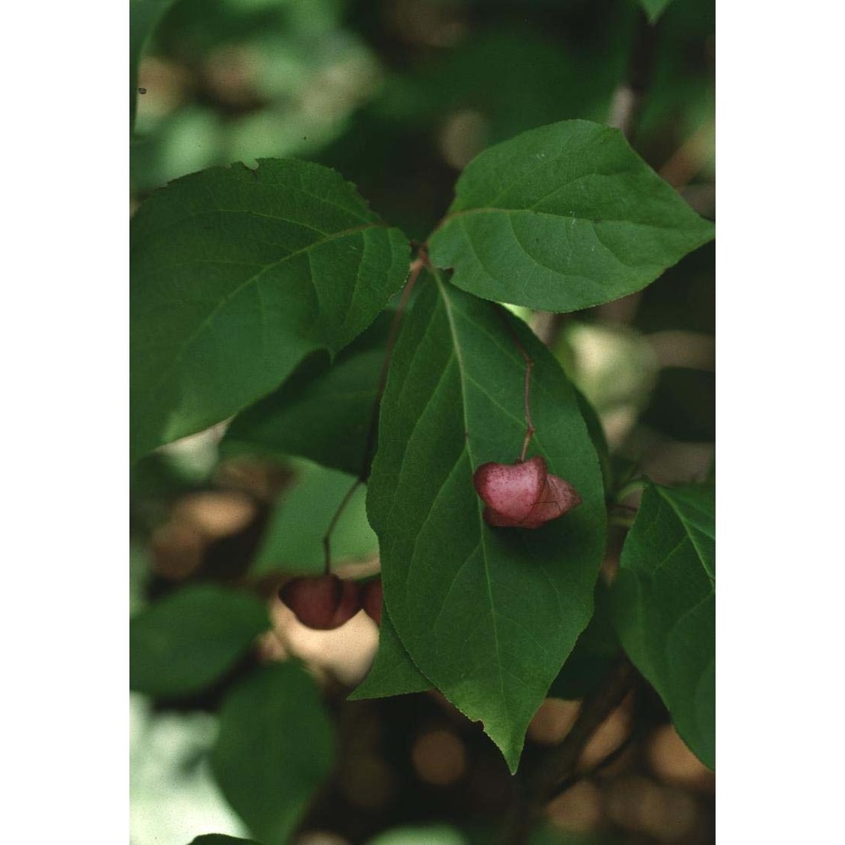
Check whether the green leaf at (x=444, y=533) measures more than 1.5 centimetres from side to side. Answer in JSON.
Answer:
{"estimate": true}
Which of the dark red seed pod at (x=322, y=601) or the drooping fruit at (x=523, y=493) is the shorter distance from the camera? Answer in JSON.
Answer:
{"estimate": "drooping fruit"}
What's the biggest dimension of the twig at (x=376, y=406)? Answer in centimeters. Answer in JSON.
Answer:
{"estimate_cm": 5.6}
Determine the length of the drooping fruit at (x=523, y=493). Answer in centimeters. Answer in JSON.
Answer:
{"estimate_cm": 1.5}
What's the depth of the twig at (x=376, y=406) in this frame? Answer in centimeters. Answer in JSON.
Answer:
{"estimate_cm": 23.6}
